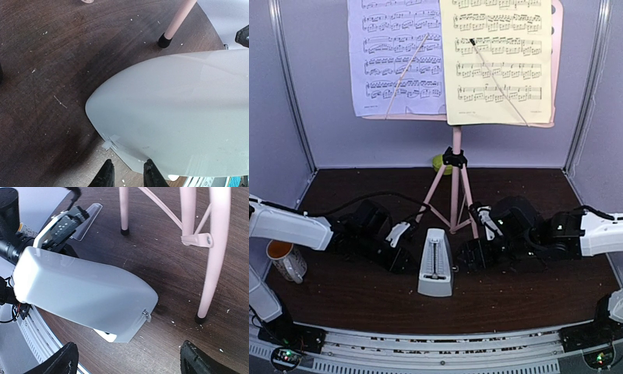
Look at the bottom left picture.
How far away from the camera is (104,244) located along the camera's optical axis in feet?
1.02

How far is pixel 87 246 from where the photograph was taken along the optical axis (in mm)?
330

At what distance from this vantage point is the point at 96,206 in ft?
1.21

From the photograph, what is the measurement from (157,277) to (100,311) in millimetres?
152

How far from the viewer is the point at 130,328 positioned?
0.597 feet

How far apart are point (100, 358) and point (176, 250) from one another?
26.4cm

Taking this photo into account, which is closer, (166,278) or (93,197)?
(166,278)

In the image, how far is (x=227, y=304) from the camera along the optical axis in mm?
179

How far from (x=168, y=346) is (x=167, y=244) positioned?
192 millimetres

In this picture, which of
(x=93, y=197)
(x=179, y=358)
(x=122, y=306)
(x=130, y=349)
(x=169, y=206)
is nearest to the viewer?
(x=122, y=306)

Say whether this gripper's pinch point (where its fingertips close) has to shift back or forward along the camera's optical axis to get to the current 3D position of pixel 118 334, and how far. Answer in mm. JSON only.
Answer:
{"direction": "forward", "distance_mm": 74}

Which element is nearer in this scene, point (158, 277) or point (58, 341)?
point (158, 277)

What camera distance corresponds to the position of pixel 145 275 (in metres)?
0.25

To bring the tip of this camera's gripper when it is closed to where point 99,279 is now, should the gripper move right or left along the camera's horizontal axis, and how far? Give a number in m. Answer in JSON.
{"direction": "left", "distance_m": 0.023}

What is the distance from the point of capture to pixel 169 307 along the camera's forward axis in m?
0.22

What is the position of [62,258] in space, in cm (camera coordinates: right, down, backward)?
(-5.1, -1.6, -9.6)

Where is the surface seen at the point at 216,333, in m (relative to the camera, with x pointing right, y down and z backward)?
(0.150, 0.091, -0.173)

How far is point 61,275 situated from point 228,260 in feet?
0.87

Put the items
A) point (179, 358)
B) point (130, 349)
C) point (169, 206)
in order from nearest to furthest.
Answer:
point (179, 358) → point (130, 349) → point (169, 206)

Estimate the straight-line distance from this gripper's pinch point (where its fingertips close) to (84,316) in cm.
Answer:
4.5

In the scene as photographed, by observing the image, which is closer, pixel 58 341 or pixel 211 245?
pixel 211 245

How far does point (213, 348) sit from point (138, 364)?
0.446ft

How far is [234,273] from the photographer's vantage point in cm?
18.7

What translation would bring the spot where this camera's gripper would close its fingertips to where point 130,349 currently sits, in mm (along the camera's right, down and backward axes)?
(6, 73, -125)

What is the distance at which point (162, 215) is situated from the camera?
0.28 meters

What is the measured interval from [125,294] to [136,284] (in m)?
0.03

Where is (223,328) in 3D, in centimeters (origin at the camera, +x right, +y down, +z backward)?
(16.3, 8.3, -17.1)
